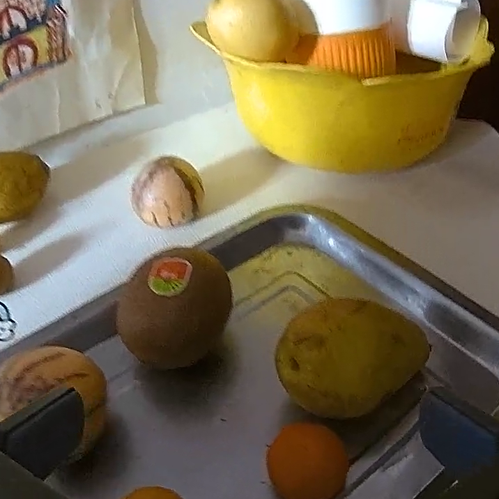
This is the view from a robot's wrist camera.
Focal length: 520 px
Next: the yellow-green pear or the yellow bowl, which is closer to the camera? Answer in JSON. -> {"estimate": "yellow-green pear"}
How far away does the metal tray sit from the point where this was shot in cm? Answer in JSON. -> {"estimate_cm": 24.2}
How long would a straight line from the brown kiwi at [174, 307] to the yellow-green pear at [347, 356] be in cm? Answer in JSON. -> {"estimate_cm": 8.0}
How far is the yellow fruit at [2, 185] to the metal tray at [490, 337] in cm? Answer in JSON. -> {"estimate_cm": 31.7}
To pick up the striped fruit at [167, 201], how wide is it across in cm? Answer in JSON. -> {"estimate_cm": 4.7}
